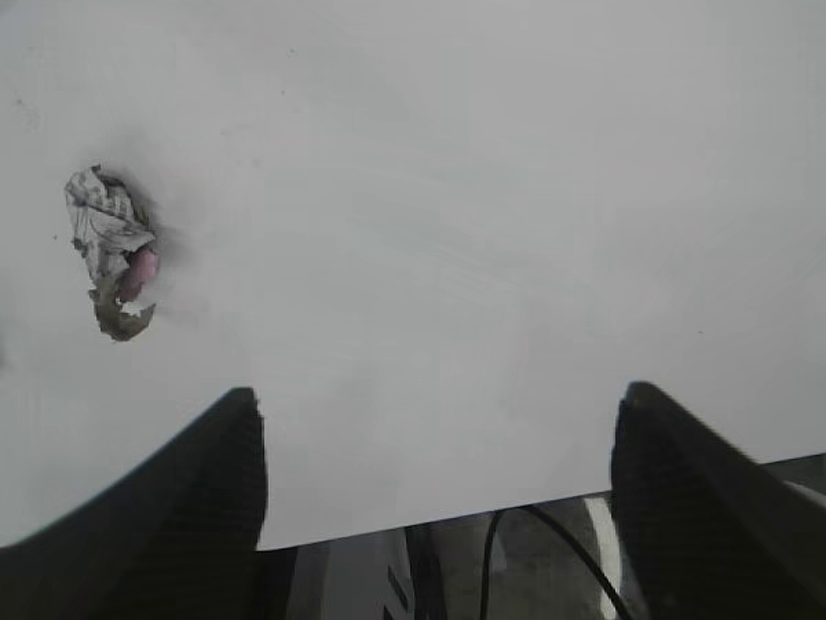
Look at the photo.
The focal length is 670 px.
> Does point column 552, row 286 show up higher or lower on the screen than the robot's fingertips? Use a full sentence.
In the picture, point column 552, row 286 appears higher than the robot's fingertips.
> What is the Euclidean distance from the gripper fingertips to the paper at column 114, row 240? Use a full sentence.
Measured at the fingertips, my distance to the paper is 20.3 cm.
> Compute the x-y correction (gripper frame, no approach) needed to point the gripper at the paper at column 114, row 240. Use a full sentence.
To line the gripper up with the paper at column 114, row 240 in its own frame, it should move 12.6 cm to the left and 3.1 cm down.
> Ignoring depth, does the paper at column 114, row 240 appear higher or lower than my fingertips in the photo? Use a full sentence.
In the photo, the paper at column 114, row 240 appears higher than the fingertips.
